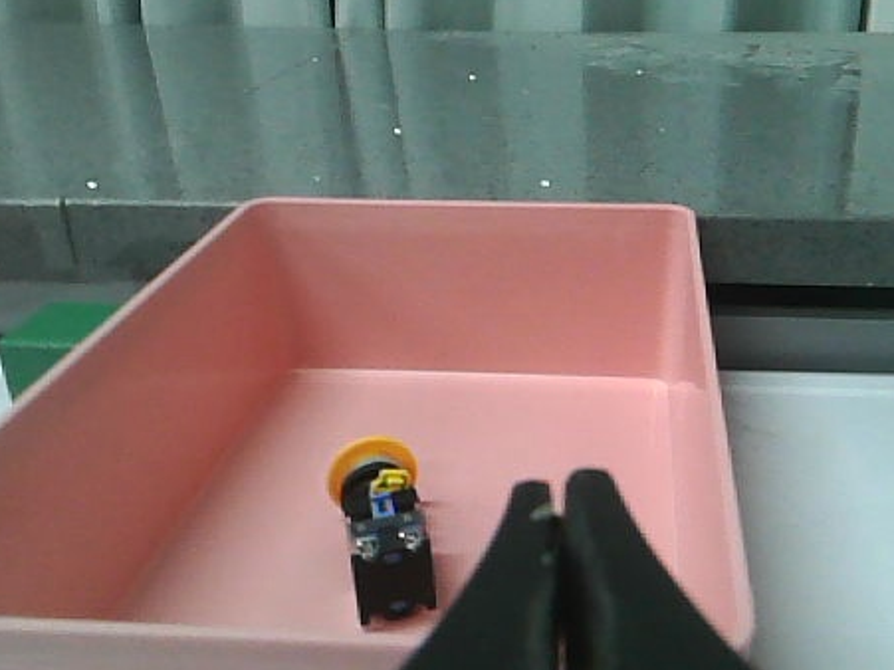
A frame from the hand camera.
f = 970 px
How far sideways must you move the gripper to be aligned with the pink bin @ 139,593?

left: 16.4 cm

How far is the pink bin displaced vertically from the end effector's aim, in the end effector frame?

down: 17.5 cm

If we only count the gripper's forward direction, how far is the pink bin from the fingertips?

about 21.8 cm

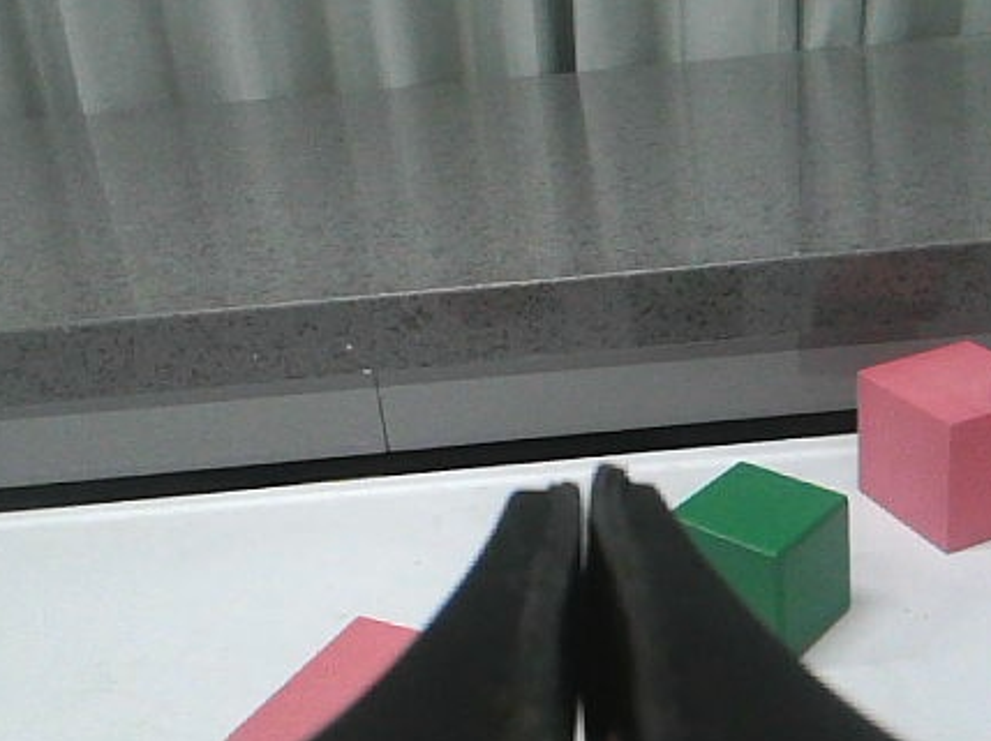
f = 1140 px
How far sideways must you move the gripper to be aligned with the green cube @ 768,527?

right: 6.9 cm

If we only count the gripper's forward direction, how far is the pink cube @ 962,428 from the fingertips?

about 29.9 cm

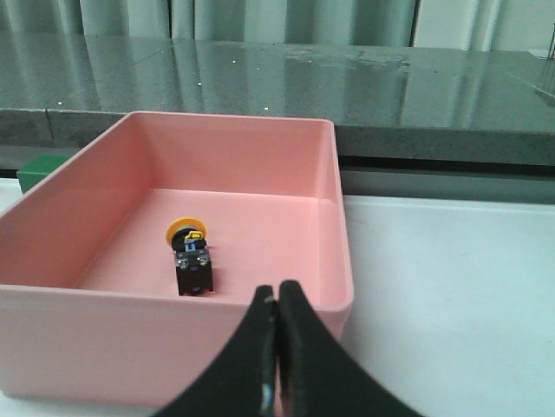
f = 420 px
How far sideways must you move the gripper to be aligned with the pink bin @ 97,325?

left: 10.0 cm

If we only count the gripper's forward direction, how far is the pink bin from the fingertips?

about 10.0 cm

